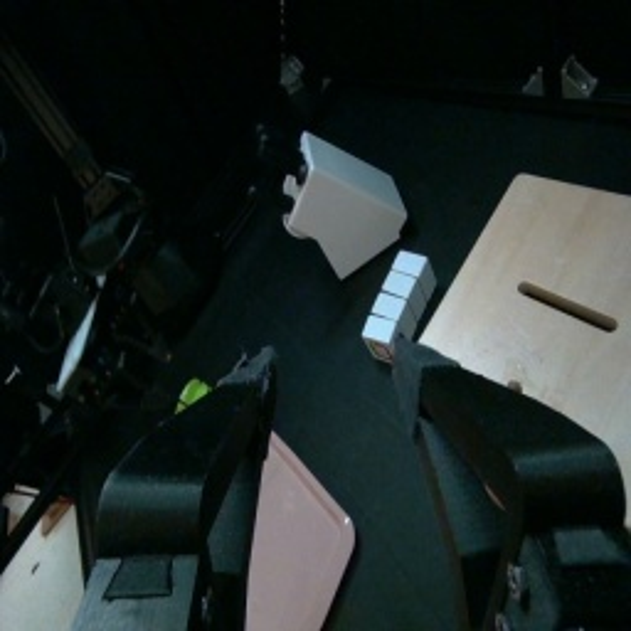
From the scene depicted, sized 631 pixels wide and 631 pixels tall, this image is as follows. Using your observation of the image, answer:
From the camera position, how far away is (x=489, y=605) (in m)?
0.096

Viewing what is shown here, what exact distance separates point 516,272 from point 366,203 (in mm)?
247

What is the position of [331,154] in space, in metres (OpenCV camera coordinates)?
(0.018, -0.156, 0.505)

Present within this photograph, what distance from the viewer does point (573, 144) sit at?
45.1 centimetres

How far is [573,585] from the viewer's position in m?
0.066

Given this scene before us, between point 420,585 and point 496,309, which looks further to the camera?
point 420,585

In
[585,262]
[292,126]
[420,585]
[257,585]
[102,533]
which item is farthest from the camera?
[292,126]

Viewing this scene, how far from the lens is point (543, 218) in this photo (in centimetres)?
28.4

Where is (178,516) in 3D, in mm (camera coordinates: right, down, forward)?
(-26, 28, 71)

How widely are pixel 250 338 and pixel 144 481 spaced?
1.779ft

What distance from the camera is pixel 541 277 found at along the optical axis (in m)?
0.265

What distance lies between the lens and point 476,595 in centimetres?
10.0

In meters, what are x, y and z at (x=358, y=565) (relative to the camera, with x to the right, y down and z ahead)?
(0.038, 0.176, 0.359)

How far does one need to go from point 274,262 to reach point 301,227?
192 mm

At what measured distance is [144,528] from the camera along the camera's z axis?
2.79 inches

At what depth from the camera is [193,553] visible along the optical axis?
0.234ft

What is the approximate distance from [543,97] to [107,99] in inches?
29.48

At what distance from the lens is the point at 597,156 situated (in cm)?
42.6

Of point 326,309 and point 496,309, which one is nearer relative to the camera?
point 496,309

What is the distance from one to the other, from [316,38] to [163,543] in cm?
90.9

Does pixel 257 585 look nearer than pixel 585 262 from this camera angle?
No

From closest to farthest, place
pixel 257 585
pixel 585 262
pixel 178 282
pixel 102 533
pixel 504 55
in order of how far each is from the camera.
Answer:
pixel 102 533, pixel 585 262, pixel 257 585, pixel 504 55, pixel 178 282

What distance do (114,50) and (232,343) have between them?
0.492 metres
